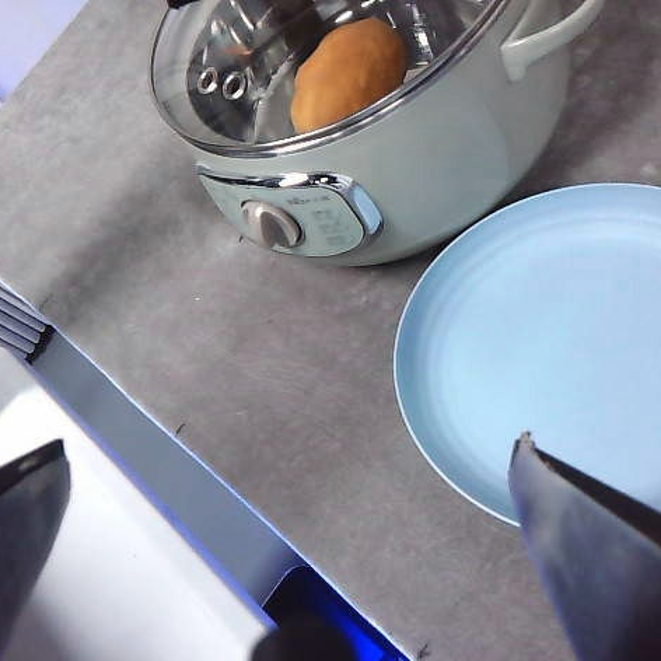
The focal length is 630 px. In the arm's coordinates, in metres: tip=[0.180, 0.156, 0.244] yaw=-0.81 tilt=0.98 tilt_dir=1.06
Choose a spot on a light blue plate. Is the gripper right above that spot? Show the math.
Light blue plate: pixel (569, 322)
Spot straight below the gripper: (475, 613)
Gap right in the image ≈ 0.075 m
Gap up in the image ≈ 0.145 m
Image right, in the arm's axes = (cos(yaw), sin(yaw)) = (cos(-0.81), sin(-0.81)) = (0.689, -0.724)
Image up, in the arm's axes = (-sin(yaw), cos(yaw)) = (0.724, 0.689)
Move = gap right * image right + gap up * image up = 0.075 * (0.689, -0.724) + 0.145 * (0.724, 0.689) = (0.157, 0.046) m
New position = tip + move = (0.180, 0.156) + (0.157, 0.046) = (0.337, 0.202) m
Distance to move = sqrt(0.157^2 + 0.046^2) = 0.164 m
Lined up (within 0.02 m)? 0.164 >= 0.02, so no
